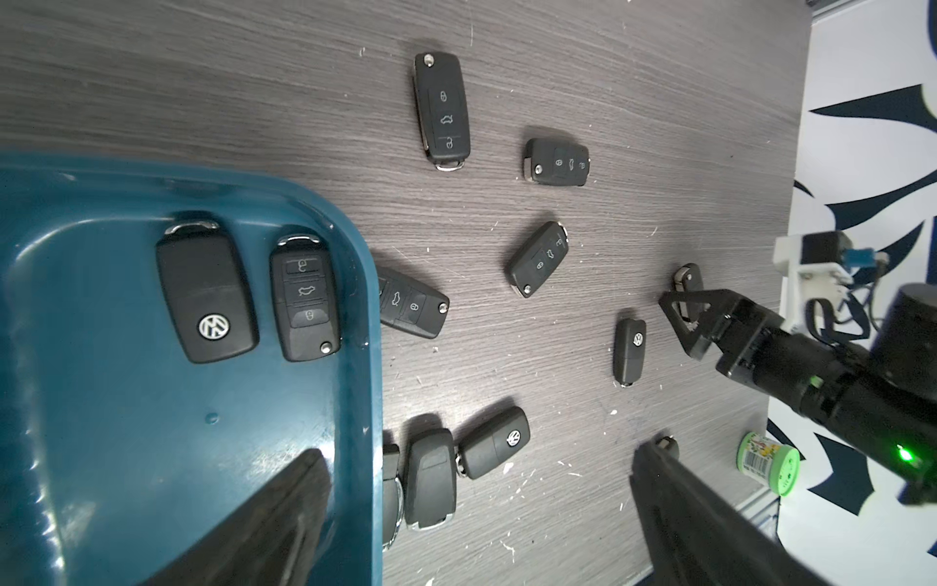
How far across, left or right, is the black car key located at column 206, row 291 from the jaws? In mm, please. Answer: Left by 136 millimeters.
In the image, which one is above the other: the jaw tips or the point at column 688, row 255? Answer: The point at column 688, row 255.
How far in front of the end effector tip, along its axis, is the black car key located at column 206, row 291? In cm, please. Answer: About 8.4 centimeters.
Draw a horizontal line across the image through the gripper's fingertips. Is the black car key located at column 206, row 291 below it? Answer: No.
